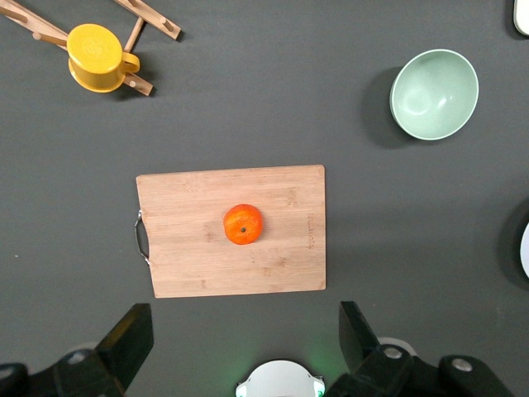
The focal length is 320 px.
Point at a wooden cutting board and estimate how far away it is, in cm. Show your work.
Position in the image: (191, 257)
Edge pixels: (147, 236), (325, 227)
Apparent size = √((325 - 147)² + (236 - 227)²) = 178 px
True size ≈ 32.6 cm
Distance from the camera = focal length × true size / apparent size = 320 × 32.6 / 178 = 58.6 cm
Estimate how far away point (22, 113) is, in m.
0.542
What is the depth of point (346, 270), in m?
0.616
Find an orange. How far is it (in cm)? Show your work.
Position in the image: (244, 224)
Edge pixels: (243, 203), (243, 244)
Apparent size = 244 - 203 = 41 px
True size ≈ 6.9 cm
Distance from the camera = focal length × true size / apparent size = 320 × 6.9 / 41 = 53.9 cm
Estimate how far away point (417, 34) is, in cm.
52.0
